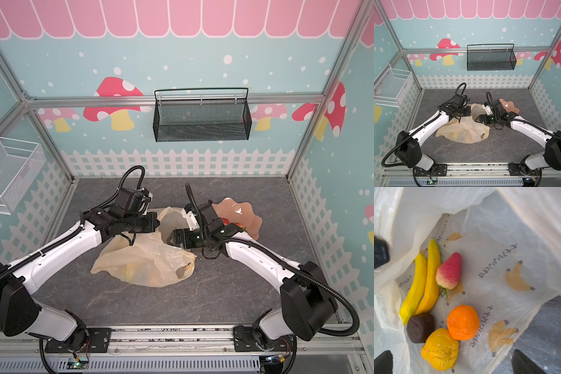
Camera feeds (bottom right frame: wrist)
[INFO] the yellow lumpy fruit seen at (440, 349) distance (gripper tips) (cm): 12.2
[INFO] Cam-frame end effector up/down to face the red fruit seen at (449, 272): up
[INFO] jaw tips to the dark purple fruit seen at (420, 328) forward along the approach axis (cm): 12.8
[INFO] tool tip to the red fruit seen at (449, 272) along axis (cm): 15.6
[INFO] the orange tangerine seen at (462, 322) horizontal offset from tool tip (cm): 1.7 to the right
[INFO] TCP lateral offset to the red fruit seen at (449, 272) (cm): 0.7 to the left
